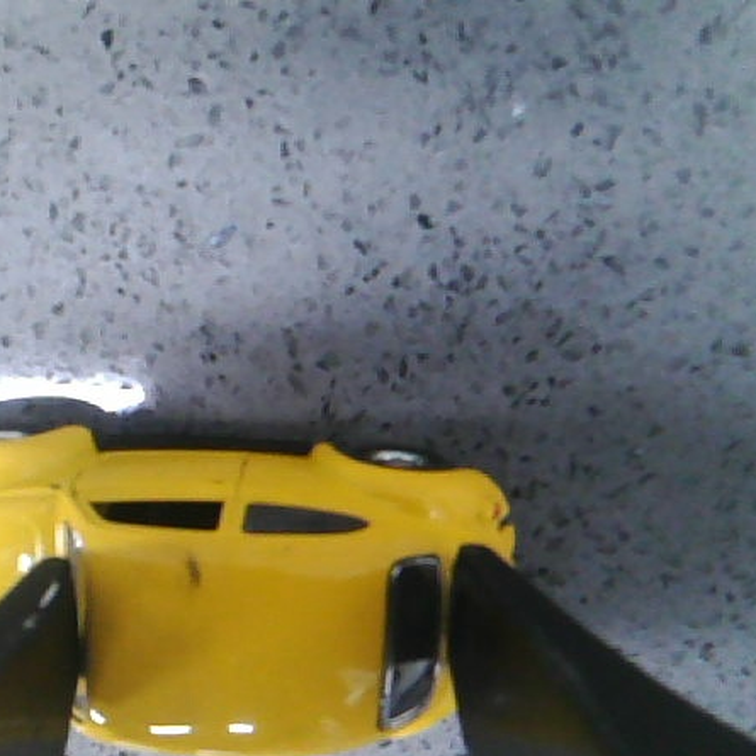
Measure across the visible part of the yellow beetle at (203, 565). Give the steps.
Real size: about 4.2 cm
Opposite edges: (190, 752), (212, 451)
Size in the image = sqrt((212 - 190)^2 + (752 - 451)^2) = 302 px
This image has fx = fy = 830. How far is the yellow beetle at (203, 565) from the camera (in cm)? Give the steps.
Distance = focal length * real size / size in the image = 830 * 4.2 / 302 = 11.5 cm
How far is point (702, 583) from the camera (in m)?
0.145
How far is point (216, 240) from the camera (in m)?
0.141
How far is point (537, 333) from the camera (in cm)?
14.0
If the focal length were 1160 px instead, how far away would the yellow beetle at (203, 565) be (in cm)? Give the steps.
Distance = focal length * real size / size in the image = 1160 * 4.2 / 302 = 16.1 cm
